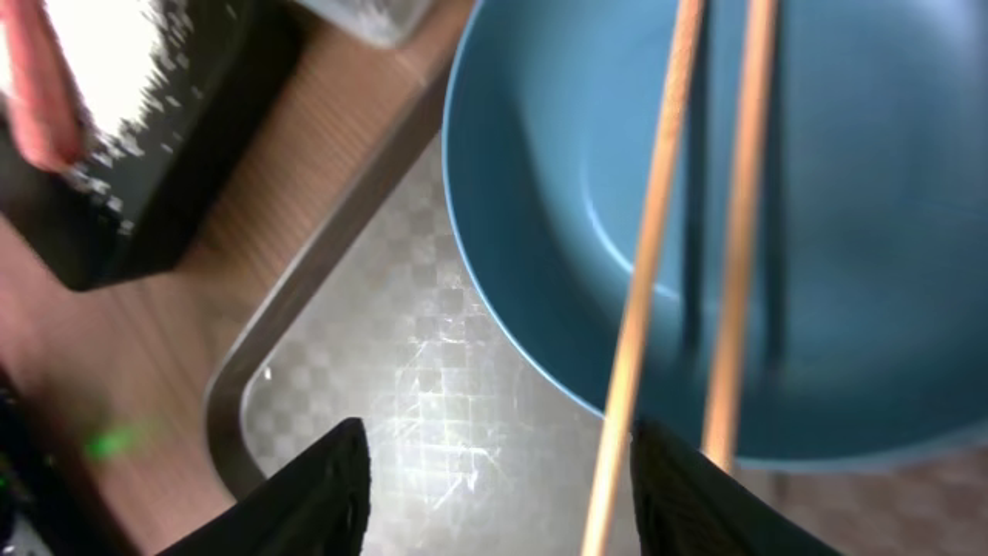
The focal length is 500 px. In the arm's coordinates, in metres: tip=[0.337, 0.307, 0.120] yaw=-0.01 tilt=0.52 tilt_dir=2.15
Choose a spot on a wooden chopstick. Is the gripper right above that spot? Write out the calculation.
Wooden chopstick: at (625, 371)
Where the gripper would land: (560, 377)
Offset right in the image ≈ 0.022 m
Offset up in the image ≈ 0.004 m
Image right, in the arm's axes = (cos(yaw), sin(yaw)) = (cos(-0.01), sin(-0.01)) = (1.000, -0.010)
Image up, in the arm's axes = (-sin(yaw), cos(yaw)) = (0.010, 1.000)
Move = offset right × image right + offset up × image up = 0.022 × (1.000, -0.010) + 0.004 × (0.010, 1.000) = (0.022, 0.004) m
Goal = tip + move = (0.337, 0.307) + (0.022, 0.004) = (0.359, 0.311) m
Distance to move = √(0.022² + 0.004²) = 0.022 m
Lined up (within 0.02 m)? 0.022 ≥ 0.02, so no
